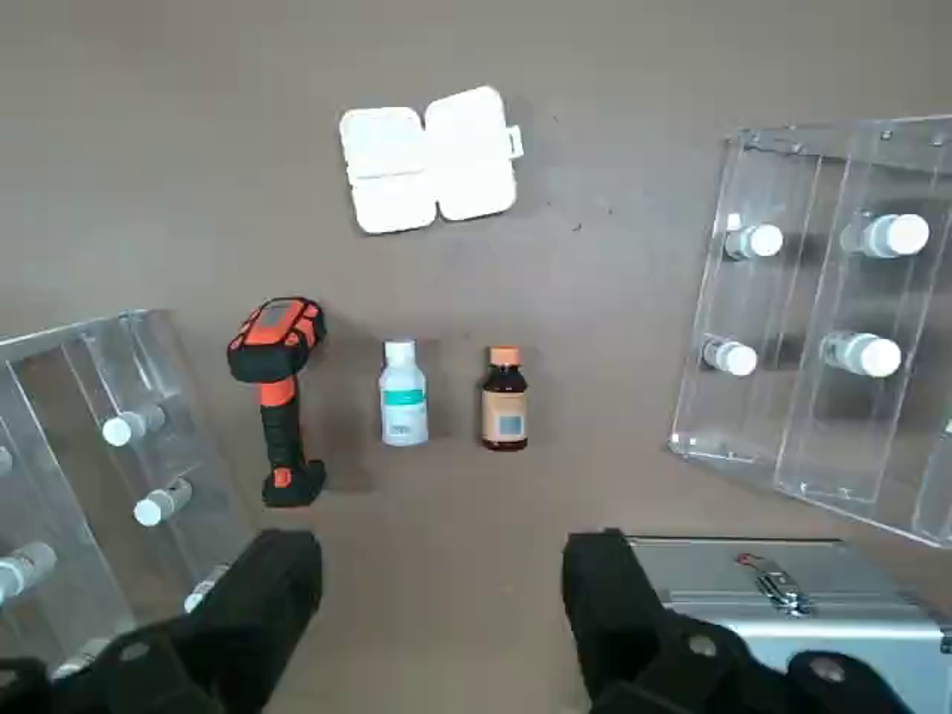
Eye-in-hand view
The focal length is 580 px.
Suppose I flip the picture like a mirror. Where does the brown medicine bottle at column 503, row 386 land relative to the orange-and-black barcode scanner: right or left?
left
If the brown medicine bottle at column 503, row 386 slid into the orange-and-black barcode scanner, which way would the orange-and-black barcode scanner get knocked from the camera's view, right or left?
left
